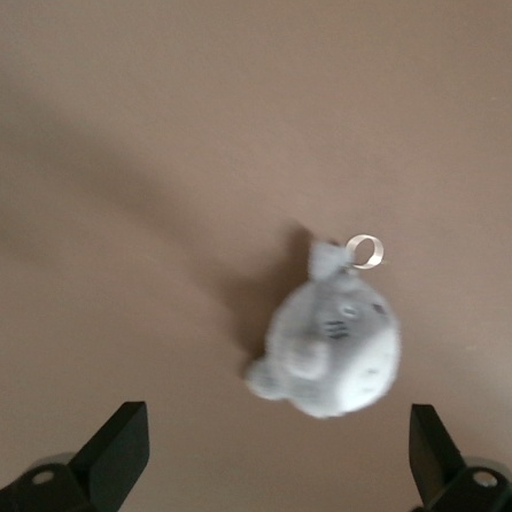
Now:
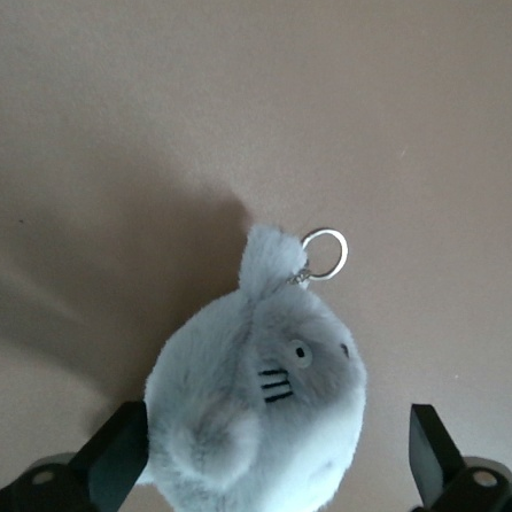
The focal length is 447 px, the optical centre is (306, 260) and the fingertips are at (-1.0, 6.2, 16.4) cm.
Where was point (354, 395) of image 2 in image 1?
[385, 333]
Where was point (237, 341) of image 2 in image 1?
[311, 308]
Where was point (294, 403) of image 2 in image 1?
[346, 338]
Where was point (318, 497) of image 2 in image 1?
[370, 390]
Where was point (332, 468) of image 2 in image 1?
[375, 374]
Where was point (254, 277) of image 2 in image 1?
[317, 272]
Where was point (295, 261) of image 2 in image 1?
[343, 259]
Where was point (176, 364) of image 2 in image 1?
[281, 324]
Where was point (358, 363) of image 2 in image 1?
[389, 315]
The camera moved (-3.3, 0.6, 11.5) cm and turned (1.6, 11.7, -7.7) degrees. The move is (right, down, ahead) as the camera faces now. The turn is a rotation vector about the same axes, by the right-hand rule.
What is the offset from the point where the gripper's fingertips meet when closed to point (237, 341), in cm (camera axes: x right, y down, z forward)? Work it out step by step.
Match in image 1: (311, 308)
Lens distortion: small
Corrected for the turn = (311, 308) rotated by (-1.6, -11.7, 7.7) degrees = (211, 316)
Disparity in x = 211 - 237 = -26 px
Pixels from centre = 211 - 306 = -95 px
Depth = (focal length · move right - pixels from centre · move ahead) / disparity = (447 · (-3.3) - (-95) · 11.5) / (-26) = (-1475.1 - (-1092.5)) / (-26) = -382.6 / (-26) = 14.7 cm
Right of the camera = (x - centre x) · depth / focal length = (237 - 306) · 14.7 / 447 = -2.3 cm
Down from the camera = (y - centre y) · depth / focal length = (341 - 260) · 14.7 / 447 = 2.7 cm
From the fingertips = (right, down, depth) - fingertips = (-2.3, 2.7, 14.7) - (-1.0, 6.2, 16.4) = (-1.3, -3.5, -1.7) cm
Between the fingers? no
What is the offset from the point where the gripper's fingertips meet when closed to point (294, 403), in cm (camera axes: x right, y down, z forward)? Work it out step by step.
Match in image 1: (346, 338)
Lens distortion: small
Corrected for the turn = (346, 338) rotated by (-1.6, -11.7, 7.7) degrees = (243, 350)
Disparity in y = 350 - 403 = -53 px
Pixels from centre = 350 - 260 = 90 px
Depth = (focal length · move down - pixels from centre · move ahead) / disparity = (447 · 0.6 - 90 · 11.5) / (-53) = (268.2 - 1035) / (-53) = -766.8 / (-53) = 14.5 cm
Right of the camera = (x - centre x) · depth / focal length = (294 - 306) · 14.5 / 447 = -0.4 cm
Down from the camera = (y - centre y) · depth / focal length = (403 - 260) · 14.5 / 447 = 4.6 cm
From the fingertips = (right, down, depth) - fingertips = (-0.4, 4.6, 14.5) - (-1.0, 6.2, 16.4) = (0.6, -1.6, -1.9) cm
Between the fingers? maybe
